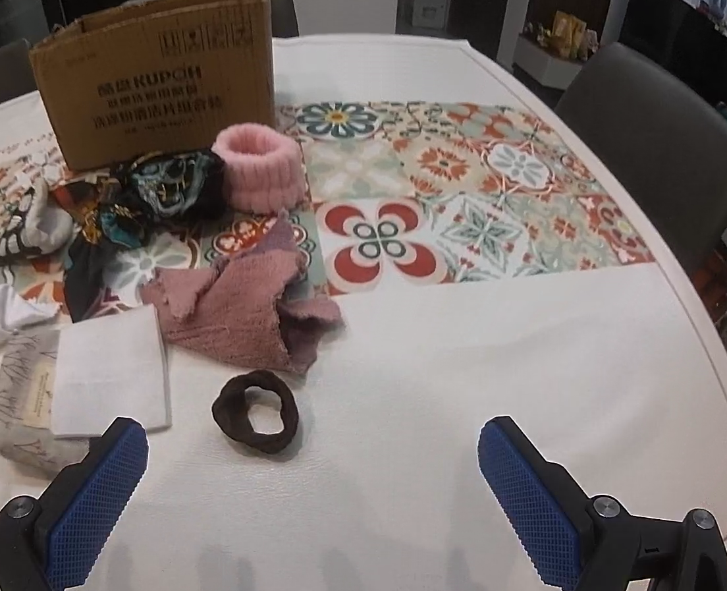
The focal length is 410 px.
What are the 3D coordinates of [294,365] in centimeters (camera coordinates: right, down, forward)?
(-3.9, 4.1, 23.1)

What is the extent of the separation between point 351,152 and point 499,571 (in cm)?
36.5

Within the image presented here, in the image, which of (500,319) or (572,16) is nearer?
(500,319)

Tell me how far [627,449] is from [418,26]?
3.776 metres

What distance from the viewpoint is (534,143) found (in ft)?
1.436

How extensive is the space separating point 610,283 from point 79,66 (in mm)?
509

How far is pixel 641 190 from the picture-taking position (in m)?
0.480

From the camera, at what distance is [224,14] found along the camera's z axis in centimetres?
26.2

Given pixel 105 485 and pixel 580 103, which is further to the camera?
pixel 580 103

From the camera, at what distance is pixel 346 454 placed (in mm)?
211

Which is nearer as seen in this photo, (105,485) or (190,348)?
(105,485)

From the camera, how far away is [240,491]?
19.1cm

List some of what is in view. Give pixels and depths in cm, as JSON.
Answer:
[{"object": "dark brown scrunchie", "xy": [255, 415], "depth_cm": 21.8}, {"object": "pink fluffy headband", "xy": [264, 168], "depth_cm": 28.3}, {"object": "crumpled pink towel", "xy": [241, 319], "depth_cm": 22.3}, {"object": "patterned tile-print runner", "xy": [471, 191], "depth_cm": 36.1}]

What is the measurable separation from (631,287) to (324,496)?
0.308 meters

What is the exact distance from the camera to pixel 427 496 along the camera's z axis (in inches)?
7.89

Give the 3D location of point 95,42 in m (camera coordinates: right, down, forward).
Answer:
(-0.222, -0.224, 0.243)

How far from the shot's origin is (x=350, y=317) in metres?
0.264

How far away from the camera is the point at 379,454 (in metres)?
0.212
